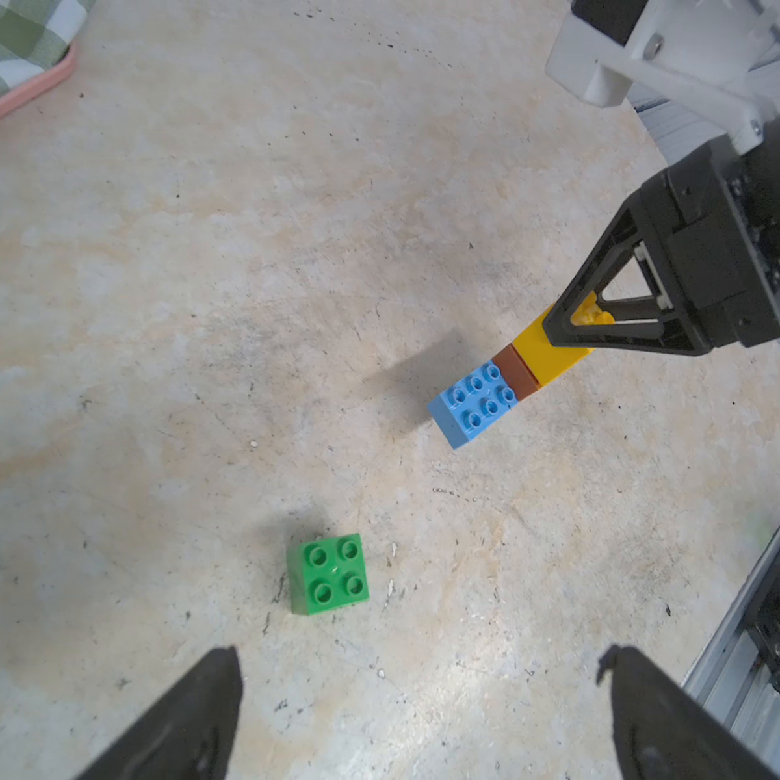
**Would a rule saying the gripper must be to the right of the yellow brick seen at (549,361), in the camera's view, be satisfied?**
No

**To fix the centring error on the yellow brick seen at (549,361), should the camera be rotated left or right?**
Right

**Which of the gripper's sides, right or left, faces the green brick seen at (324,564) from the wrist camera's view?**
Left

